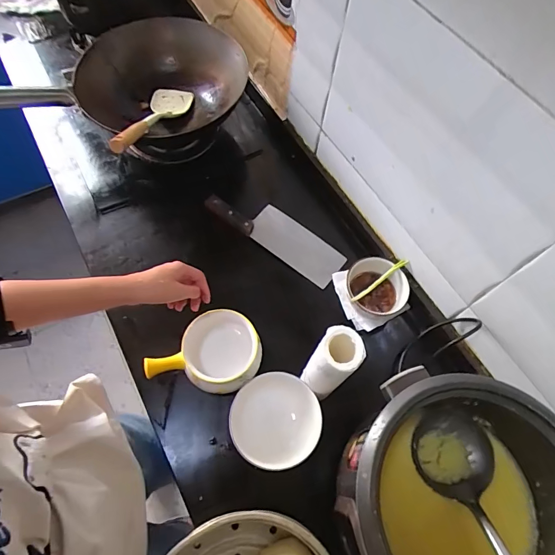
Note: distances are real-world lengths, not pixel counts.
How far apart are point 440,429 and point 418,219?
1.095 feet

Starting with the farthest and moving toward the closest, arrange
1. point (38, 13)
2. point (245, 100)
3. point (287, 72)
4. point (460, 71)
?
point (38, 13), point (245, 100), point (287, 72), point (460, 71)

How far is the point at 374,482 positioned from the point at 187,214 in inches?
24.80

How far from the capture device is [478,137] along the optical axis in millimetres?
515

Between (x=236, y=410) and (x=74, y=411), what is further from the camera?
(x=236, y=410)

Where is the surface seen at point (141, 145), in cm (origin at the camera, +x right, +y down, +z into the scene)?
(-30.9, -30.2, 87.3)

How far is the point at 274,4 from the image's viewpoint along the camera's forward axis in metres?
0.736

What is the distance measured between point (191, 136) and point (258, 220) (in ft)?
0.817

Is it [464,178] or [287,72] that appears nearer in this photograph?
[464,178]

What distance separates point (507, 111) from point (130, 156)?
0.742 m

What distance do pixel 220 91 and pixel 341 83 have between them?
0.333 metres

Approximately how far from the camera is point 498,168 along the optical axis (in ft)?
1.710

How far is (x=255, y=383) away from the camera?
0.602m

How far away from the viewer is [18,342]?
1.607 ft

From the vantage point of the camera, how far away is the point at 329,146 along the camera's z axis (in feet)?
2.606

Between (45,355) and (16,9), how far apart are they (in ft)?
3.703

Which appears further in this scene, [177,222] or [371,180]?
[177,222]

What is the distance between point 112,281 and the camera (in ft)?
1.646

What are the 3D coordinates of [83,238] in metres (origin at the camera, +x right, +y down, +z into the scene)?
(-0.399, -0.081, 0.788)

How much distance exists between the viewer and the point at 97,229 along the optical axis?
0.787 meters

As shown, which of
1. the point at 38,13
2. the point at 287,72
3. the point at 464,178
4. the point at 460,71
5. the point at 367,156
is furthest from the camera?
the point at 38,13

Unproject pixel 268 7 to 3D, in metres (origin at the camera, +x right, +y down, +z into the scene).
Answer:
(-0.018, -0.521, 0.737)

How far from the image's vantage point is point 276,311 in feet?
2.763
